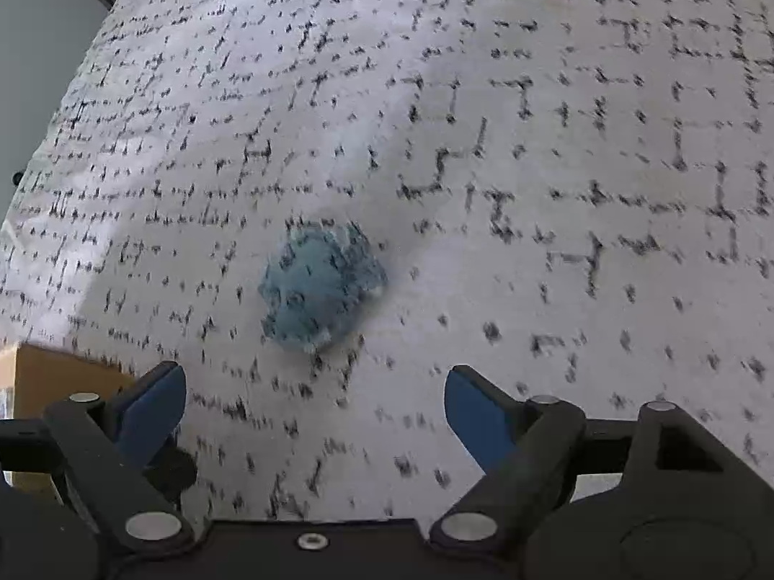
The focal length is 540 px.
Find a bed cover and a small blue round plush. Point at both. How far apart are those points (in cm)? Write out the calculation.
Bed cover: pixel (567, 54), depth ≈ 24.4 cm
Small blue round plush: pixel (315, 288), depth ≈ 24.9 cm
Difference across the image ≈ 17.6 cm
Depth difference = 24.9 - 24.4 = 0.5 cm
Distance = sqrt(difference across the image^2 + depth difference^2) = sqrt(17.6^2 + 0.5^2) = 17.6 cm
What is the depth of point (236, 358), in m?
0.283
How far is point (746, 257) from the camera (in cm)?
16.7
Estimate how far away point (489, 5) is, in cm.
28.3
